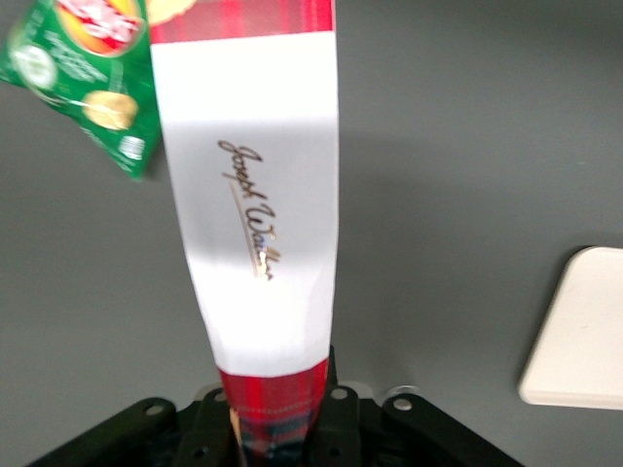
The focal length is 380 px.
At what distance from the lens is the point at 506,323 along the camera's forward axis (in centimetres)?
54.7

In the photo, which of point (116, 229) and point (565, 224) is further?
point (565, 224)

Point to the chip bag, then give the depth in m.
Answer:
[92,78], 0.333 m

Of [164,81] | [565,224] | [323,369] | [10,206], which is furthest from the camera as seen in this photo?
[565,224]

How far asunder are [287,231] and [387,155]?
386 millimetres

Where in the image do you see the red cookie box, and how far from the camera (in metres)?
(252, 209), 0.081 metres

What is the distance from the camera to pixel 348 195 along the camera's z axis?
1.507 ft

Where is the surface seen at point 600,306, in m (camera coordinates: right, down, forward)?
(0.418, 0.100, 0.548)

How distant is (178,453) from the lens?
0.086 m

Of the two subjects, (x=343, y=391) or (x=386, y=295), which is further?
(x=386, y=295)

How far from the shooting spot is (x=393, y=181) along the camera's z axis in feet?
1.504

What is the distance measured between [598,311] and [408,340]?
28.4 centimetres

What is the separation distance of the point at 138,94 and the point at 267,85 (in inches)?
12.72

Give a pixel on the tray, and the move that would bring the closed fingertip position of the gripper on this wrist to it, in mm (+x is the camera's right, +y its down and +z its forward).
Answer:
(579, 336), offset (412, 95, 401)

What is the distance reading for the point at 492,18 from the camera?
40.3 centimetres

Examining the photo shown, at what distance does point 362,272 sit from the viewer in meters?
0.499

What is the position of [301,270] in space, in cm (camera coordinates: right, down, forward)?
(-0.3, 0.8, 9.0)

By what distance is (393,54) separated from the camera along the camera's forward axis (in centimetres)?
40.9

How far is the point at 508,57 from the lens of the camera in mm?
418

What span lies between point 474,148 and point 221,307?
0.440 metres
